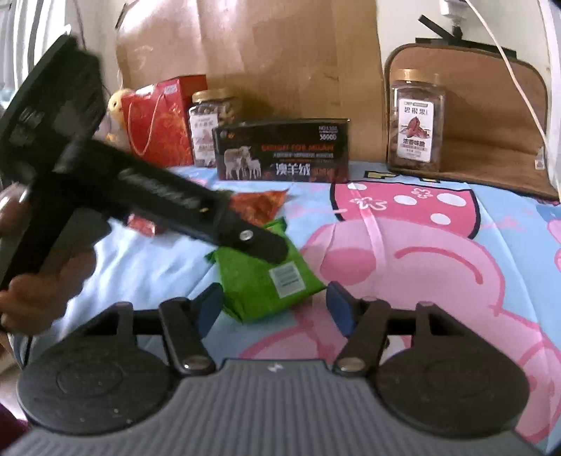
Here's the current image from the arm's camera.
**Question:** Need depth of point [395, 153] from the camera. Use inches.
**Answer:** The estimated depth of point [395, 153] from the camera is 14.9 in.

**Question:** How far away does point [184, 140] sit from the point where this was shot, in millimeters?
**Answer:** The distance between the lens and point [184, 140] is 499 mm.

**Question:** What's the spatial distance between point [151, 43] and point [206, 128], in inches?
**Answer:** A straight line from point [151, 43] to point [206, 128] would be 15.8 in long.

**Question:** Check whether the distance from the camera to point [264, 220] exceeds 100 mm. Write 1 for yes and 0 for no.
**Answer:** 1

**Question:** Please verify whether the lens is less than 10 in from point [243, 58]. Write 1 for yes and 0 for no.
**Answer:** 0

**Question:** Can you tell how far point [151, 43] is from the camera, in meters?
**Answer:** Along the camera's viewing axis, point [151, 43] is 0.544 m out.

